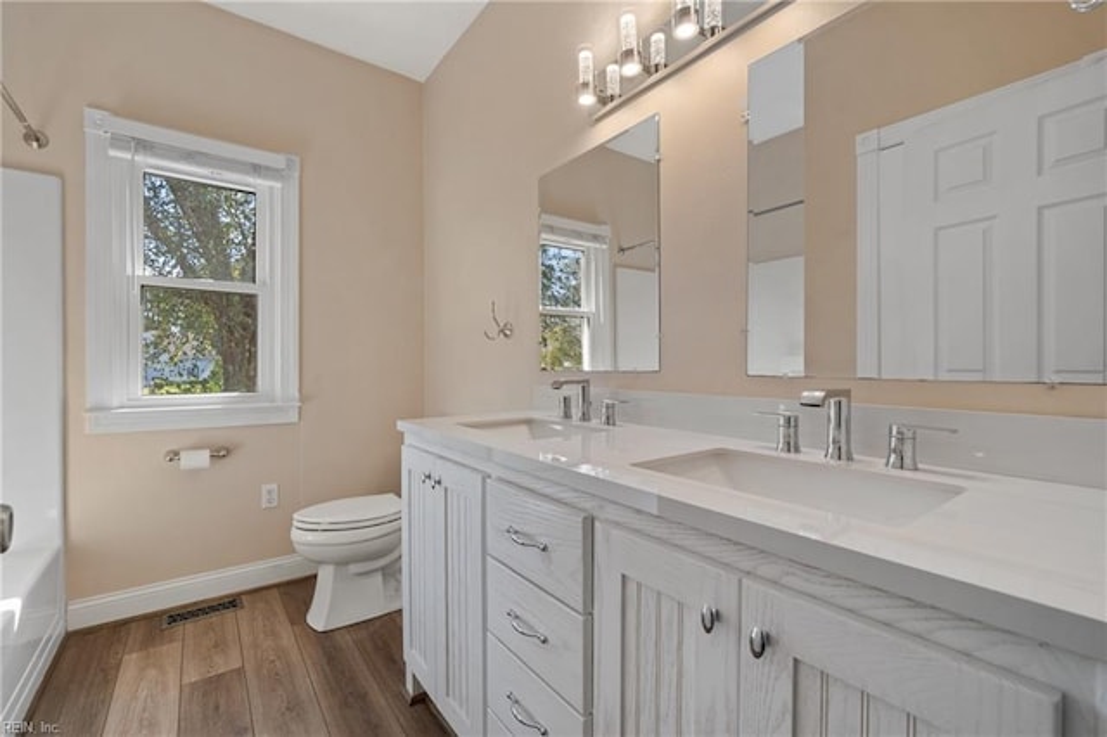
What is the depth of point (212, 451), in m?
2.260
